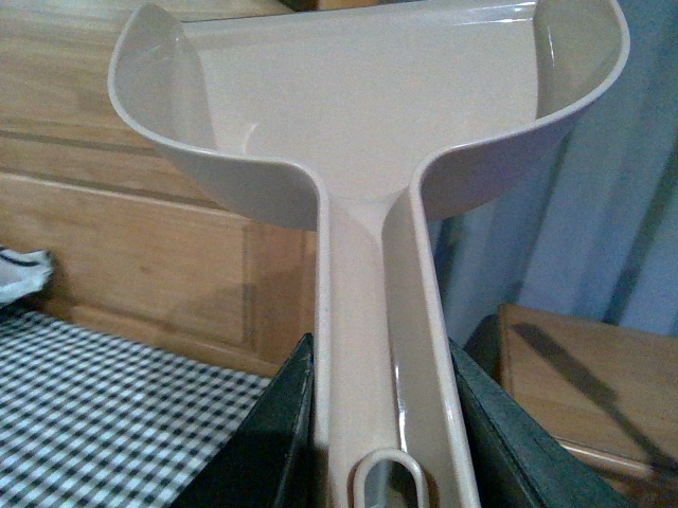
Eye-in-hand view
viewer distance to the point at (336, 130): 0.218 m.
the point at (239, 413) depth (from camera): 0.537 m.
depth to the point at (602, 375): 0.652 m.
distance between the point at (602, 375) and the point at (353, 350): 0.706 m.
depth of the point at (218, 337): 0.655 m.
